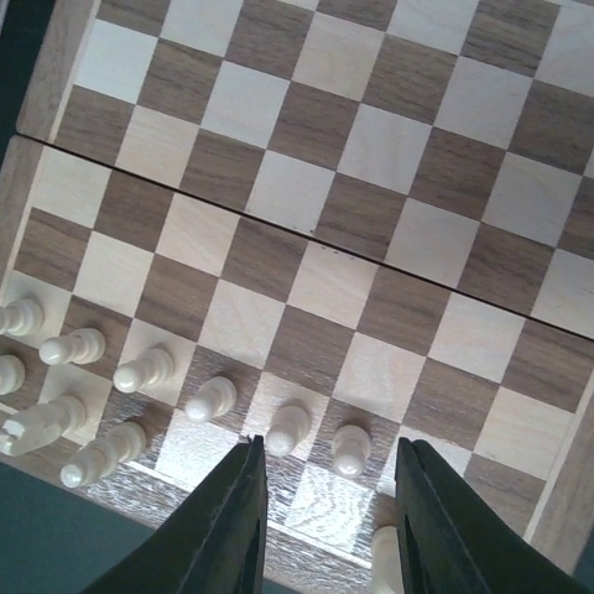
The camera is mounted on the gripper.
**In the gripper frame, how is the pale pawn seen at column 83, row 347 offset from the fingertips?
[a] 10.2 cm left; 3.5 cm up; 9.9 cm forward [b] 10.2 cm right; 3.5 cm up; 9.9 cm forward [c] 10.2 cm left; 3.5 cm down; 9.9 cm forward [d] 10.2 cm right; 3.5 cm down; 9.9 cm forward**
[c]

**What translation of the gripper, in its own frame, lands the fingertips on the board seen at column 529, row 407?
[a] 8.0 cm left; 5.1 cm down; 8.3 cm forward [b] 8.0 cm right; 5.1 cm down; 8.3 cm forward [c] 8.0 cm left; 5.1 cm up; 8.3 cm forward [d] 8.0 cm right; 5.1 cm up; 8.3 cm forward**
[b]

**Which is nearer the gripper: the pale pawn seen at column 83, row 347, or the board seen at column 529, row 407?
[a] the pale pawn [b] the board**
[b]

